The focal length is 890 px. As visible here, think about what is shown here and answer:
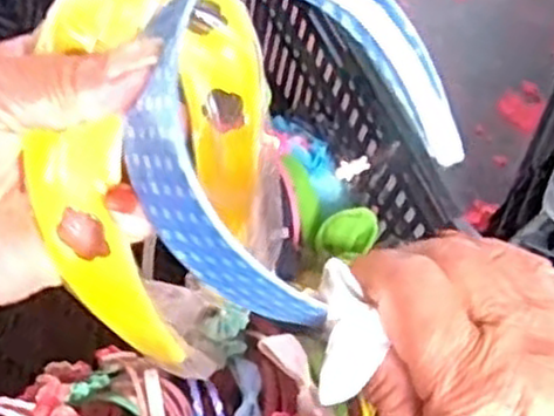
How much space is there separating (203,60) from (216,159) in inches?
1.67

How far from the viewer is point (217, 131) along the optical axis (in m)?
0.385

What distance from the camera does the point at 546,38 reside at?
0.967m

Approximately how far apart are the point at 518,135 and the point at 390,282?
66.7cm

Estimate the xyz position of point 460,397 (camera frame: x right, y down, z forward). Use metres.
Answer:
(0.053, 0.056, 0.261)

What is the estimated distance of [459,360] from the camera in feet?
0.866

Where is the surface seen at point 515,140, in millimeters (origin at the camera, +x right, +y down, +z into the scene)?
(232, -65, 905)

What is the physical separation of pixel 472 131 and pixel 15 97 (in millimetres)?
732

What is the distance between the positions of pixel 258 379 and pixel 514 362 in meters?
0.399

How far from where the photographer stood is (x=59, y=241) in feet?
0.937

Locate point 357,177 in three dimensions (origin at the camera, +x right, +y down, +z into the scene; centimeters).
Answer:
(6.1, -2.2, 69.4)

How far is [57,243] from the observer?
0.937 feet

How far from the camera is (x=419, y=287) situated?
0.272 metres

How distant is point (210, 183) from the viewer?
38.7 cm

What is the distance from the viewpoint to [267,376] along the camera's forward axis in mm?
646

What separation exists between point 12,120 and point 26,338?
543 millimetres

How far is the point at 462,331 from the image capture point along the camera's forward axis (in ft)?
0.872
